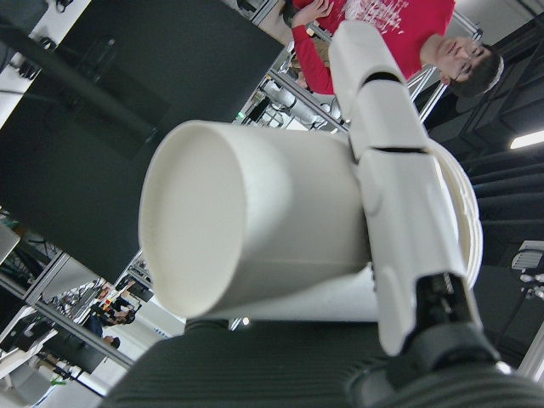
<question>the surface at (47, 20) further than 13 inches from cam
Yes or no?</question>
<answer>Yes</answer>
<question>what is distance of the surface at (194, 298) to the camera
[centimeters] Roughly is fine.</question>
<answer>Roughly 13 centimeters</answer>
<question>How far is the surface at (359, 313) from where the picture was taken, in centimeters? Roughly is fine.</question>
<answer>Roughly 13 centimeters</answer>
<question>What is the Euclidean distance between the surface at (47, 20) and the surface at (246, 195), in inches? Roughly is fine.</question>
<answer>Roughly 33 inches</answer>
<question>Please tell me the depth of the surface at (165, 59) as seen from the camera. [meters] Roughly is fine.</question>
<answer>Roughly 0.69 meters</answer>
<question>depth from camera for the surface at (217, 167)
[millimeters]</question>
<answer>Roughly 126 millimeters</answer>
